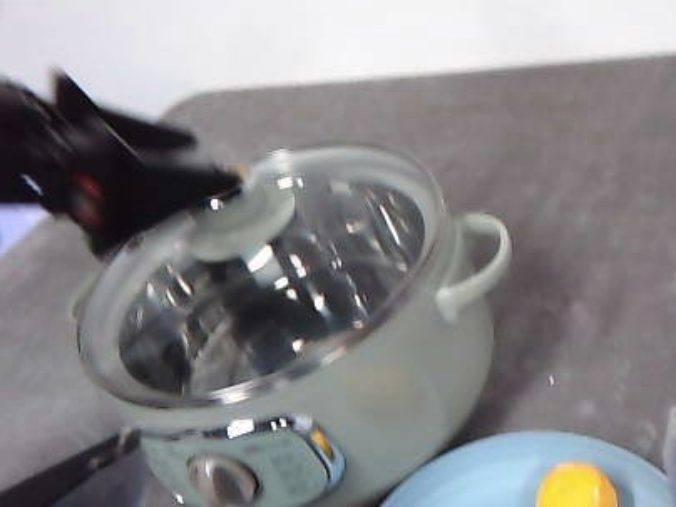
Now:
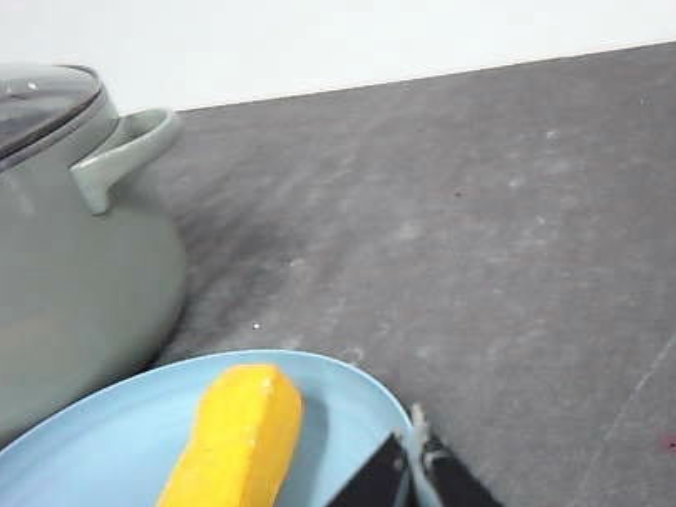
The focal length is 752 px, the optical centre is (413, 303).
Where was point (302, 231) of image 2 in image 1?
[576, 266]
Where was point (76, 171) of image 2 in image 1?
[439, 300]
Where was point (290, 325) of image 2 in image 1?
[583, 385]
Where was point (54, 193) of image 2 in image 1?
[424, 318]
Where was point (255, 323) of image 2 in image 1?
[549, 376]
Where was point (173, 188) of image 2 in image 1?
[443, 188]
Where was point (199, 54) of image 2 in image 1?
[453, 24]
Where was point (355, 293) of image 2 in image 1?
[639, 356]
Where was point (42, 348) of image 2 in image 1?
[411, 430]
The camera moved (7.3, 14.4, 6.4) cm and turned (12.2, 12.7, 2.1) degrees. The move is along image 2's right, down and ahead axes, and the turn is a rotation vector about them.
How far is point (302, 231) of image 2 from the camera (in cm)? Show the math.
Same point in image 1: (576, 266)
Lens distortion: small
Corrected for the turn = (576, 266) rotated by (-12.2, -12.7, -2.1) degrees = (409, 424)
Parallax in y = 424 - 231 = 193 px
Pixels from centre = 424 - 303 = 121 px
Depth = (focal length · move down - pixels from centre · move ahead) / parallax = (752 · 14.4 - 121 · 6.4) / 193 = (10828.8 - 774.4) / 193 = 10054.4 / 193 = 52.1 cm
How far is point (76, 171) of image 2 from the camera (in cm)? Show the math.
Same point in image 1: (439, 300)
Lens distortion: small
Corrected for the turn = (439, 300) rotated by (-12.2, -12.7, -2.1) degrees = (272, 467)
Parallax in y = 467 - 171 = 296 px
Pixels from centre = 467 - 303 = 164 px
Depth = (focal length · move down - pixels from centre · move ahead) / parallax = (752 · 14.4 - 164 · 6.4) / 296 = (10828.8 - 1049.6) / 296 = 9779.2 / 296 = 33.0 cm
